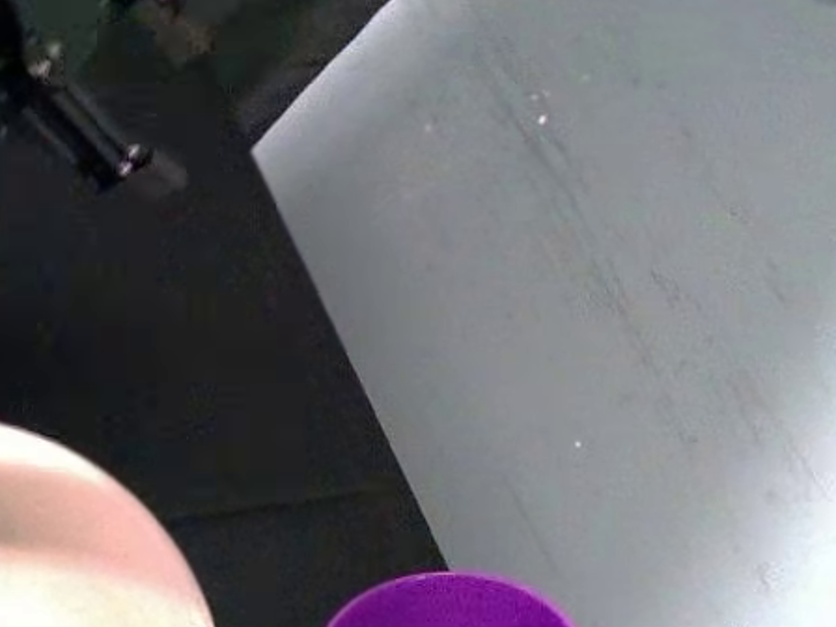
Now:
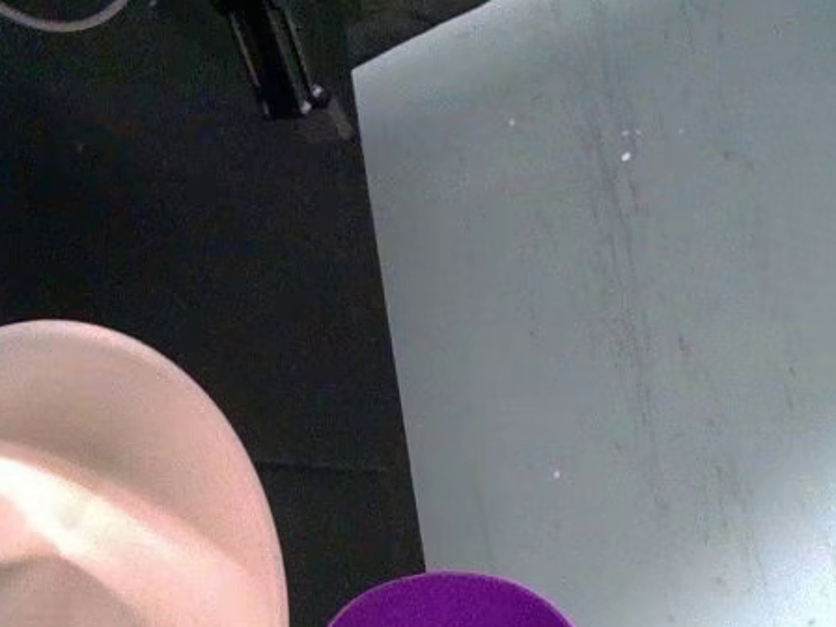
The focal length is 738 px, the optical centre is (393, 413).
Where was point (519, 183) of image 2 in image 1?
[452, 180]
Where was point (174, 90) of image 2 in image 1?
[46, 199]
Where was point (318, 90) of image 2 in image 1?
[134, 149]
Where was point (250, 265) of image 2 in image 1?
[170, 333]
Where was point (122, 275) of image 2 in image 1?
[27, 376]
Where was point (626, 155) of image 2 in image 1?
[542, 118]
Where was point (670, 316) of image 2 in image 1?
[635, 253]
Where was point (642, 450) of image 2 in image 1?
[652, 392]
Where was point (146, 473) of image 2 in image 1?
[49, 541]
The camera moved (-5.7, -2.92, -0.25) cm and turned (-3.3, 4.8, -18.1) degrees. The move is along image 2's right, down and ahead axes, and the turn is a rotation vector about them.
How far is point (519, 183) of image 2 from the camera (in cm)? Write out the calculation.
Same point in image 1: (452, 180)
Lens distortion: small
Without the rotation = (452, 180) rotated by (3.3, -4.8, 18.1) degrees = (469, 156)
Shift in x = 469 − 519 = -50 px
Pixels from centre = 469 − 393 = 76 px
Depth = (focal length × move right − pixels from centre × move ahead) / shift = (738 × (-5.7) − 76 × (-0.25)) / (-50) = (-4206.6 − (-19)) / (-50) = -4187.6 / (-50) = 83.8 cm
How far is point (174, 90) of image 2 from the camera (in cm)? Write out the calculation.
Same point in image 1: (46, 199)
Lens distortion: small
Without the rotation = (46, 199) rotated by (3.3, -4.8, 18.1) degrees = (57, 28)
Shift in x = 57 − 174 = -117 px
Pixels from centre = 57 − 393 = -336 px
Depth = (focal length × move right − pixels from centre × move ahead) / shift = (738 × (-5.7) − (-336) × (-0.25)) / (-117) = (-4206.6 − 84) / (-117) = -4290.6 / (-117) = 36.7 cm
